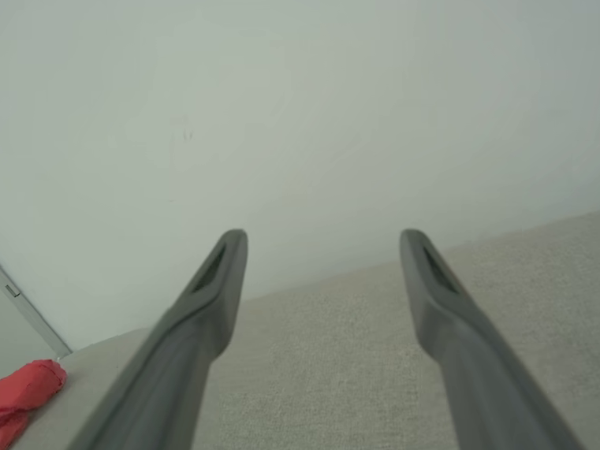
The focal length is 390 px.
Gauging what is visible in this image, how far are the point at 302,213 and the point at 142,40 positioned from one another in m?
0.387

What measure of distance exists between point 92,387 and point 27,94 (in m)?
0.556

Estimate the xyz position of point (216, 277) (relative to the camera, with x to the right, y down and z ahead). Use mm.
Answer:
(-20, 12, 92)

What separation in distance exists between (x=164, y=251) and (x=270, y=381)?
500mm

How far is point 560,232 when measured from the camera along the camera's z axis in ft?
1.337

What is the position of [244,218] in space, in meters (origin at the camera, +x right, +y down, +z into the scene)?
(-0.103, -0.012, 0.719)

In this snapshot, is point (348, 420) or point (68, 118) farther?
point (68, 118)

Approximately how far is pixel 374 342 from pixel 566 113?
0.433 m

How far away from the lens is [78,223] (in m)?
0.832

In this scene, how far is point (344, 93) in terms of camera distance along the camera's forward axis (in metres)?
0.582

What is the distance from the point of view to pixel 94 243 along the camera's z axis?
0.843 m

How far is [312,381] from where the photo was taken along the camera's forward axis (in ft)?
1.172

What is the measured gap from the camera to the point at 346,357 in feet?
1.199

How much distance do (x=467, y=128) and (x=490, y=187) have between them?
102 millimetres

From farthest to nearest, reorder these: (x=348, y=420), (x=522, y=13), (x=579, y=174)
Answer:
(x=579, y=174)
(x=522, y=13)
(x=348, y=420)

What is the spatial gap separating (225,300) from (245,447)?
0.289 metres

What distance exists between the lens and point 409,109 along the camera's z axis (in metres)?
0.568

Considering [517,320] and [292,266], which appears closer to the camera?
[517,320]

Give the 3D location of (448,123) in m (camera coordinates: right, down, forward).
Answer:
(0.222, -0.152, 0.562)

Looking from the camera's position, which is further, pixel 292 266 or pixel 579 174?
pixel 292 266

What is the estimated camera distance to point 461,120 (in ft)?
1.824

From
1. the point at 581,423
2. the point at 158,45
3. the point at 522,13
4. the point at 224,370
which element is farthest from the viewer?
the point at 158,45

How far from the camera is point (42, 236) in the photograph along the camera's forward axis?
34.45 inches
